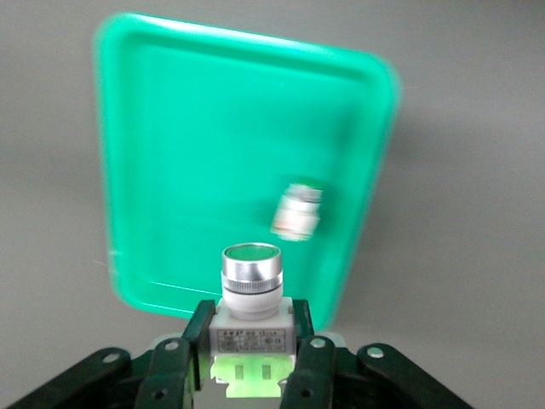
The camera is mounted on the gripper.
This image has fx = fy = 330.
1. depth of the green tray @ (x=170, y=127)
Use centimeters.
34 centimeters
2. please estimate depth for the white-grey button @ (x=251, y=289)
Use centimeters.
14 centimeters
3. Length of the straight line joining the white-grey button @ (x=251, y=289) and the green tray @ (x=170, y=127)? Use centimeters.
25 centimeters
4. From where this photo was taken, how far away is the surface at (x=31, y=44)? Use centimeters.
31 centimeters
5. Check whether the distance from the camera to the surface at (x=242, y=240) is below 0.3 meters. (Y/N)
N
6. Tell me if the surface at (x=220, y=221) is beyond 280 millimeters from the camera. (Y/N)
Y
